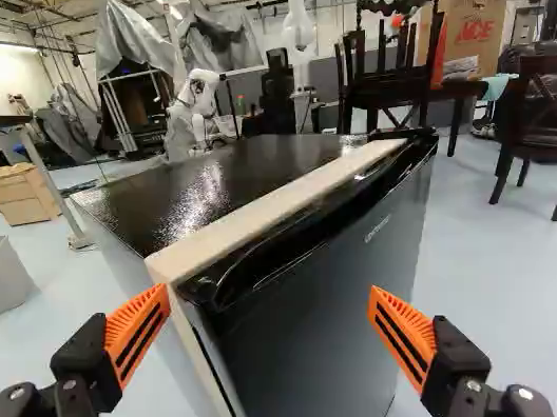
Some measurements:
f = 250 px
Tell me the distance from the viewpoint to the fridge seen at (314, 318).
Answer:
~9.9in
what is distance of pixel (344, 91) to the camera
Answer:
~95.4in
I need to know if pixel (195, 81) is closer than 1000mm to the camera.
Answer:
no
